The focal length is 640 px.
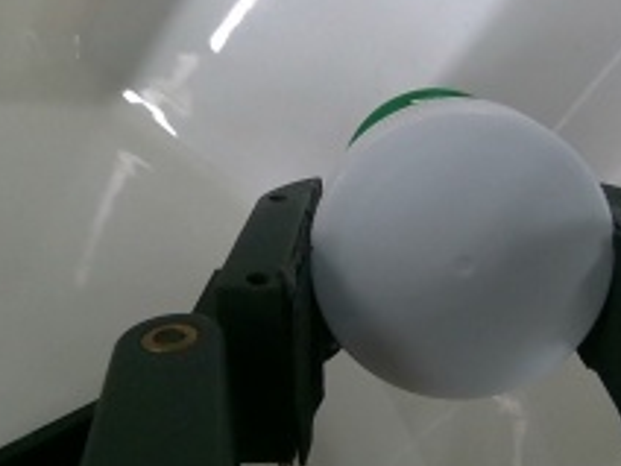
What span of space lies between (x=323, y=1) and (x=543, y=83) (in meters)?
0.062

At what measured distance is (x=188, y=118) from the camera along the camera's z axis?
175mm

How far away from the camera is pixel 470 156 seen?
8.6cm

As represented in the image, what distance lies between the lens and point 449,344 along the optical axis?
92 mm

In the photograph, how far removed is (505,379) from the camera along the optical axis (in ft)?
0.306

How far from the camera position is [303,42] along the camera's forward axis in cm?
16.7

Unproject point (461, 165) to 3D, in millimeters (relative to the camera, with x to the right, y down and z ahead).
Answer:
(21, -9, 87)

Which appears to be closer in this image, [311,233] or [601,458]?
[311,233]

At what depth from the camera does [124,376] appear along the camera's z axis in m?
0.070

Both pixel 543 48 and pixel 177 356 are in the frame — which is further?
pixel 543 48

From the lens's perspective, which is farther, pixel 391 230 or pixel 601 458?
pixel 601 458

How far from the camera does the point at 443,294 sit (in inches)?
3.56

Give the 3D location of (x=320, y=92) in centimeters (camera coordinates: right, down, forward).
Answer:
(0.3, -3.7, 17.0)

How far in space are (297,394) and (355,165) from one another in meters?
0.032

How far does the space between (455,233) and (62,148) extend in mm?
128

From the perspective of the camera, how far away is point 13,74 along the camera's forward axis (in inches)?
6.89

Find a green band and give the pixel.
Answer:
[399,106]

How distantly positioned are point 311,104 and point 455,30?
4.2 centimetres
